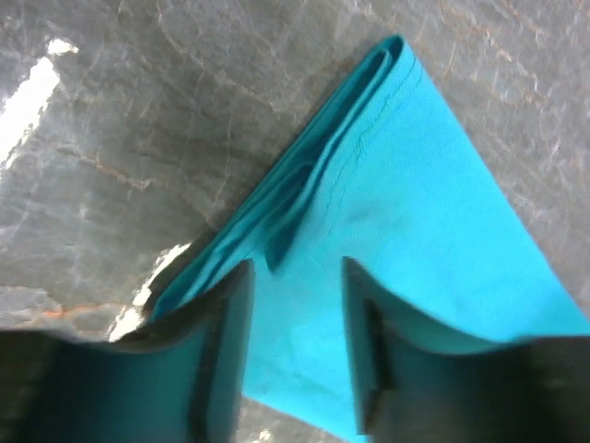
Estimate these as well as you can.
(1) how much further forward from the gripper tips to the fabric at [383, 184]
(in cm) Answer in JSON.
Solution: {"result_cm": 5.2}
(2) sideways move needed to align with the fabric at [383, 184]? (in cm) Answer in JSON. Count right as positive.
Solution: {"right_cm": 4.5}
